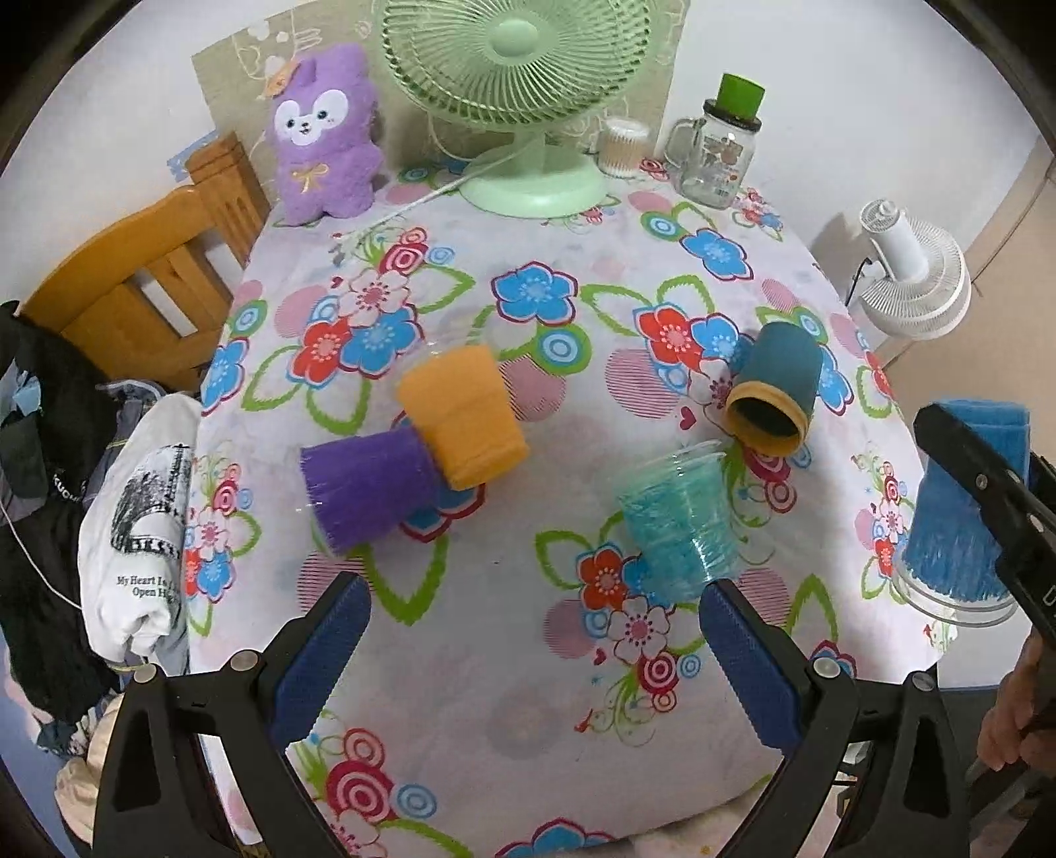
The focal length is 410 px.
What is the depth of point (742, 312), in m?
0.339
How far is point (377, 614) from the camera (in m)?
0.234
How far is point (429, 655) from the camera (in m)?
0.226
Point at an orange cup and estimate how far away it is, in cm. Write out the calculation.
Location: (453, 397)
Opposite edges: (422, 438), (506, 392)
Apparent span = √((506 − 422)² + (438 − 392)²) = 96 px
Real span ≈ 5.6 cm
Distance from the camera = focal length × real span / apparent span = 410 × 5.6 / 96 = 23.9 cm
